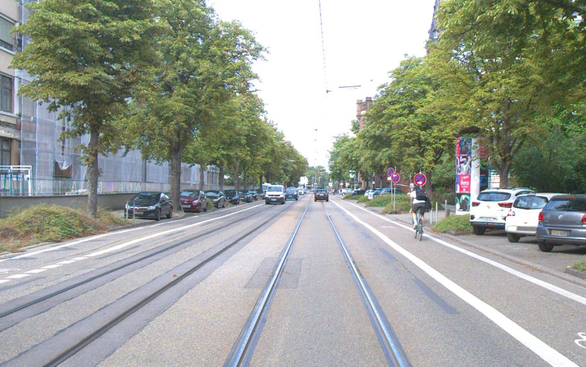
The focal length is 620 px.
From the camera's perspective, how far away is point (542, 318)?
745cm

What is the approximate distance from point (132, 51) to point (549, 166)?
21323 millimetres

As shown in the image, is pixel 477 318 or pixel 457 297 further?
pixel 457 297

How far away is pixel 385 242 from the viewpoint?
1827 cm

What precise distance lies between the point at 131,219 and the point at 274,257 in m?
18.4

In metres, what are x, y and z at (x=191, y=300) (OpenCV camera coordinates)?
(-1.38, 1.51, 8.45)

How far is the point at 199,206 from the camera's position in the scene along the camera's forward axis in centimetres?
4169

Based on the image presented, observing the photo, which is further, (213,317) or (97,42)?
(97,42)

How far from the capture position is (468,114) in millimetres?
24409

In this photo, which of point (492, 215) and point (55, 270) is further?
point (492, 215)

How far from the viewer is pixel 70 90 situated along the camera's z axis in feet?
73.0

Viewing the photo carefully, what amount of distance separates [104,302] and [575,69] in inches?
588

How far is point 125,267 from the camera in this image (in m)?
12.2

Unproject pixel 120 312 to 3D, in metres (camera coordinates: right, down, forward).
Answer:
(-2.09, 1.49, 7.55)

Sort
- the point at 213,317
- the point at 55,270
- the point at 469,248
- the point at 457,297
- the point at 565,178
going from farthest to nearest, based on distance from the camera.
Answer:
the point at 565,178 > the point at 469,248 > the point at 55,270 > the point at 457,297 > the point at 213,317

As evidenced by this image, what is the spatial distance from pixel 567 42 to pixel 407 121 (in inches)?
999

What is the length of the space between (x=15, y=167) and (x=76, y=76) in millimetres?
27423

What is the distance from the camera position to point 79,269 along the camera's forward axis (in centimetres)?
1196

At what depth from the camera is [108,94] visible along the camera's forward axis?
23385 millimetres

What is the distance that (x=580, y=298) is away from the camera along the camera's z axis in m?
8.98

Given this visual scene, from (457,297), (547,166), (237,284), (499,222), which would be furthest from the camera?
(547,166)

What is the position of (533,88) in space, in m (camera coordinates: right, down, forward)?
(9.10, -3.43, 22.95)

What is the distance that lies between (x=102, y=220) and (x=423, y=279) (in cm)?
1648
